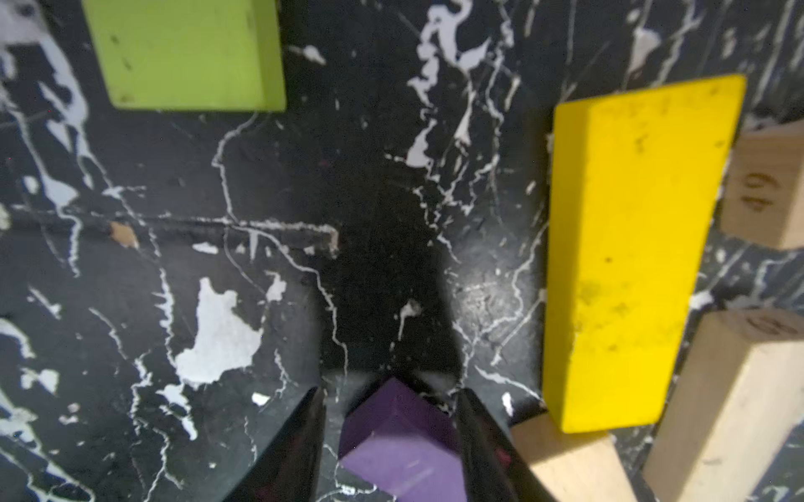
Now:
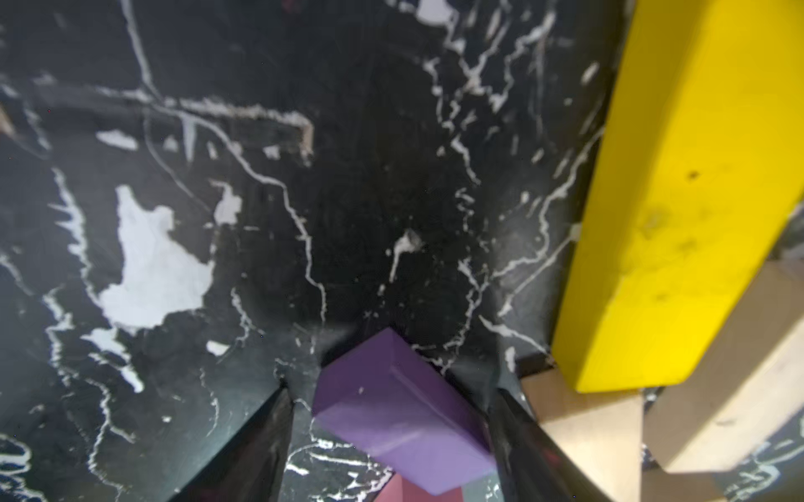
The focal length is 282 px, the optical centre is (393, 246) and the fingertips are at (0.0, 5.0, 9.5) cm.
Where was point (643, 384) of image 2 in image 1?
[622, 424]
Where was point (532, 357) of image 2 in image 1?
[526, 402]
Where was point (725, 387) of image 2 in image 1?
[702, 426]
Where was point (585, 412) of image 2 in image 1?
[570, 452]
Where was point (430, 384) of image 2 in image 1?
[438, 428]
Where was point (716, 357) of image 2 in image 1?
[691, 399]
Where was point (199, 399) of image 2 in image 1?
[241, 446]
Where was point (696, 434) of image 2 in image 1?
[690, 474]
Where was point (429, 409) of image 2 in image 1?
[436, 449]
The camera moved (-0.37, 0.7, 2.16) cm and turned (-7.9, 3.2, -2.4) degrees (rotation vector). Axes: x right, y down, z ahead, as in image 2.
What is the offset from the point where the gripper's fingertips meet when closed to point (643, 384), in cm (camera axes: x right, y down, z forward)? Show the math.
Same point in image 1: (622, 424)
Lens distortion: small
Corrected for the turn = (622, 424) rotated by (7.9, -3.2, 2.4) degrees = (576, 376)
Parallax in x = 576 − 643 = -67 px
Pixels from centre = 576 − 393 = 183 px
Depth = (focal length × move right − pixels from centre × move ahead) / parallax = (282 × (-0.37) − 183 × 2.16) / (-67) = (-104.34 − 395.28) / (-67) = -499.62 / (-67) = 7.5 cm
Right of the camera ≈ 6.6 cm
Down from the camera ≈ 3.4 cm
Offset = (right, down, depth) − fingertips = (6.6, 3.4, 7.5) − (0.0, 5.0, 9.5) = (6.6, -1.6, -2.0) cm
Is that point where the fingertips would close? no
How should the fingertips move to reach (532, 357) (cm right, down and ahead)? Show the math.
Same point in image 1: (526, 402)
Lens distortion: small
Corrected for the turn = (526, 402) rotated by (7.9, -3.2, 2.4) degrees = (494, 356)
Parallax in x = 494 − 532 = -38 px
Pixels from centre = 494 − 393 = 101 px
Depth = (focal length × move right − pixels from centre × move ahead) / parallax = (282 × (-0.37) − 101 × 2.16) / (-38) = (-104.34 − 218.16) / (-38) = -322.5 / (-38) = 8.5 cm
Right of the camera = (x − centre x) × depth / focal length = (532 − 393) × 8.5 / 282 = 4.2 cm
Down from the camera = (y − centre y) × depth / focal length = (357 − 246) × 8.5 / 282 = 3.3 cm
Offset = (right, down, depth) − fingertips = (4.2, 3.3, 8.5) − (0.0, 5.0, 9.5) = (4.2, -1.7, -1.0) cm
Is that point where the fingertips would close? no
